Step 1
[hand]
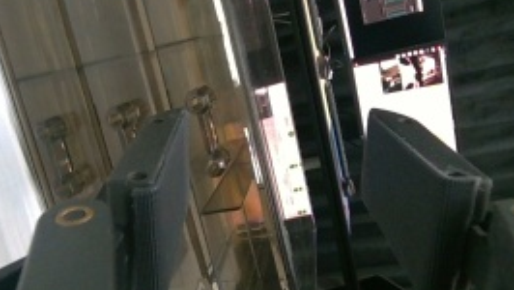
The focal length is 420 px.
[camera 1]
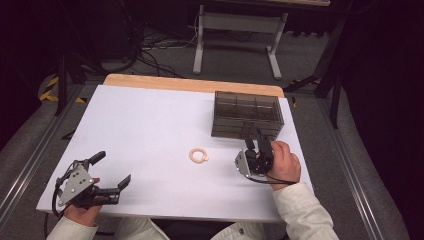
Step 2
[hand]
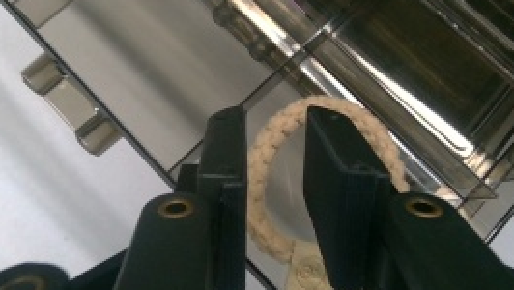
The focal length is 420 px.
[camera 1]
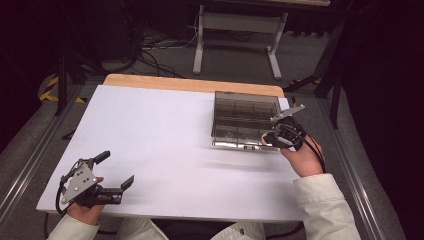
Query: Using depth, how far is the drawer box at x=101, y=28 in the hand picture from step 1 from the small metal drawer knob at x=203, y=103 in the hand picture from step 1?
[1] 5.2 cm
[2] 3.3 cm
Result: [1] 5.2 cm
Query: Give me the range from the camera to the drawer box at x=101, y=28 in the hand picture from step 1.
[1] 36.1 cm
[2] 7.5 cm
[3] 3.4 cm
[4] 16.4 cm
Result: [4] 16.4 cm
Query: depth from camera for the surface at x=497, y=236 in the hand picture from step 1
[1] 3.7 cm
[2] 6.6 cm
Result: [2] 6.6 cm
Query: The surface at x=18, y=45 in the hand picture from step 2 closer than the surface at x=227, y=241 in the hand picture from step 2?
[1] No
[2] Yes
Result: [1] No
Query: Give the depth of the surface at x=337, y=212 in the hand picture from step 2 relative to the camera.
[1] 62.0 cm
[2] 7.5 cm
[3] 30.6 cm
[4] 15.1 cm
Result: [2] 7.5 cm
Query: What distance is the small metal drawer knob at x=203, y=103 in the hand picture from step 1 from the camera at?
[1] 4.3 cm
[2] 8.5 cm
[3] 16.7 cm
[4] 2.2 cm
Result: [3] 16.7 cm
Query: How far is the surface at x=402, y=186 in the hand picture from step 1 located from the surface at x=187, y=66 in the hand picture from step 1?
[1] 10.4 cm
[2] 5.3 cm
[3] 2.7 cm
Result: [1] 10.4 cm
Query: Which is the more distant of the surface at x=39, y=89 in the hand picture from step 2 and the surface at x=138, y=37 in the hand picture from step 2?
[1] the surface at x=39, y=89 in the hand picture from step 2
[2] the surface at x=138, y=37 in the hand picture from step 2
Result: [2] the surface at x=138, y=37 in the hand picture from step 2
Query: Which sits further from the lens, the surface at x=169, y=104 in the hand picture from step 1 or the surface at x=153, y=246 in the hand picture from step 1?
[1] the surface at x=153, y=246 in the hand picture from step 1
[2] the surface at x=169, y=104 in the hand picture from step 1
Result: [2] the surface at x=169, y=104 in the hand picture from step 1
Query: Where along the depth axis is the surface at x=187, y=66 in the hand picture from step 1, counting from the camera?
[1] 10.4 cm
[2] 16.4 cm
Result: [2] 16.4 cm
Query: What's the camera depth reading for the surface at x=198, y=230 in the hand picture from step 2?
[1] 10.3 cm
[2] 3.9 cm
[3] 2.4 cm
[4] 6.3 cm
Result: [4] 6.3 cm
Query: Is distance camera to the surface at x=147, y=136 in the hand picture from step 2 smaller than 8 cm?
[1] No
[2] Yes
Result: [1] No
